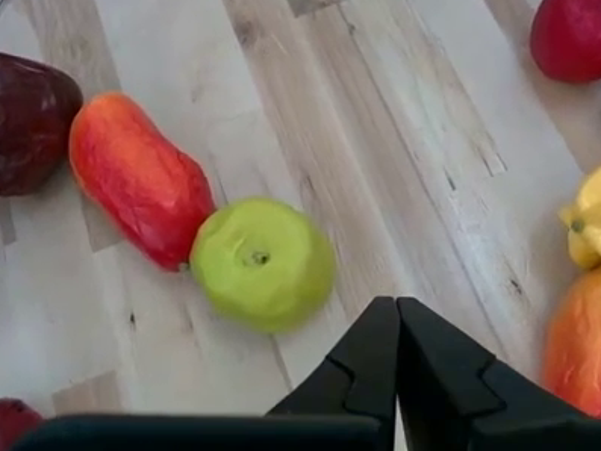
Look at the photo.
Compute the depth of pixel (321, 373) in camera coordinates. The camera sees pixel (321, 373) at a depth of 2.7 in.
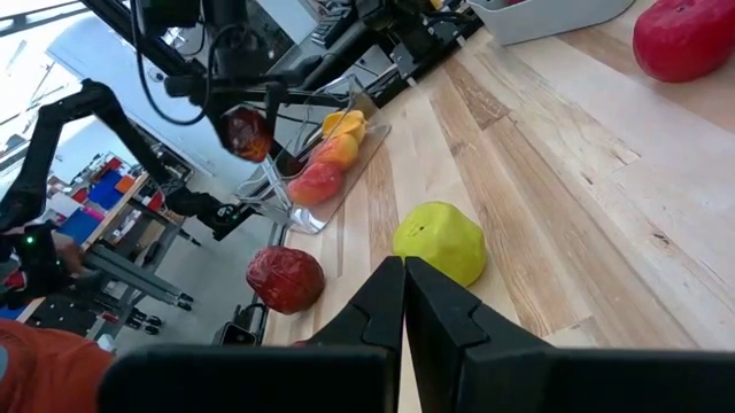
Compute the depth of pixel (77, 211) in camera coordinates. The camera sees pixel (77, 211) at a depth of 124.0 in.
